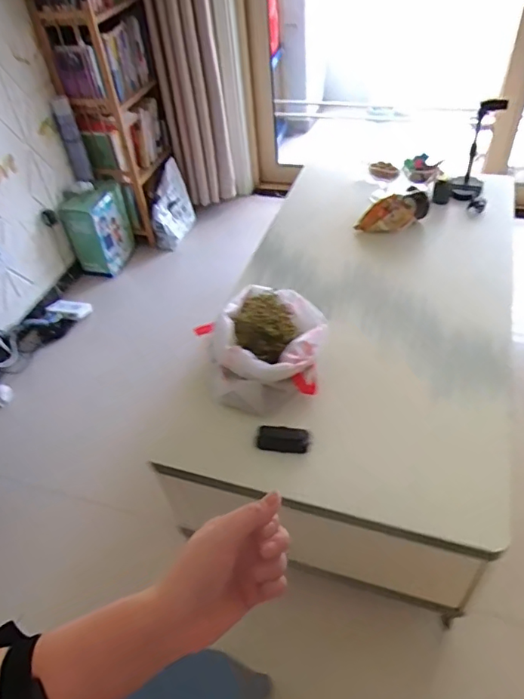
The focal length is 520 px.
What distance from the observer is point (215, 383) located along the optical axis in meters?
1.12

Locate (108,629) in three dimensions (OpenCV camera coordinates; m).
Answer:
(-0.104, 0.189, 0.349)

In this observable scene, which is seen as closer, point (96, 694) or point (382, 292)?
point (96, 694)

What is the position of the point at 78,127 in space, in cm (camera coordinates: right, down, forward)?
(-78.2, -94.9, 220.8)

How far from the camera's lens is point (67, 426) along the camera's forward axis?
1.60m

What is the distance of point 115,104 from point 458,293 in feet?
5.27

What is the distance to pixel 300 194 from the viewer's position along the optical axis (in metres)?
1.70

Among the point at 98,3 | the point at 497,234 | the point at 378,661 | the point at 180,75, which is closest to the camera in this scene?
the point at 378,661

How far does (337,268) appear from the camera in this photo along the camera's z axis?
1491 millimetres

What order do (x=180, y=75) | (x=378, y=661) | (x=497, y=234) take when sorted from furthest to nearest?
1. (x=180, y=75)
2. (x=497, y=234)
3. (x=378, y=661)

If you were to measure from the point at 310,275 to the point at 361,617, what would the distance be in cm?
91.9

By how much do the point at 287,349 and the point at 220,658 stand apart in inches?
22.85

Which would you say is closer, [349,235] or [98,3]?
[349,235]

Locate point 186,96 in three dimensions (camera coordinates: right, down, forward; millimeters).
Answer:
(-339, -1141, 2336)

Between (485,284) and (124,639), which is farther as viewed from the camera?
(485,284)

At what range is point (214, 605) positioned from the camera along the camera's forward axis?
362 millimetres

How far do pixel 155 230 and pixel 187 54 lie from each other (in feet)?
2.49

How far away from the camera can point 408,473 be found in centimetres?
118.9

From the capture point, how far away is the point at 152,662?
35.3 centimetres

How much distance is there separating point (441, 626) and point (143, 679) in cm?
111.3

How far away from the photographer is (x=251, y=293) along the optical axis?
3.944 ft

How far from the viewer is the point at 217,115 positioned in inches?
96.28

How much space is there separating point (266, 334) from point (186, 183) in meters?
1.69
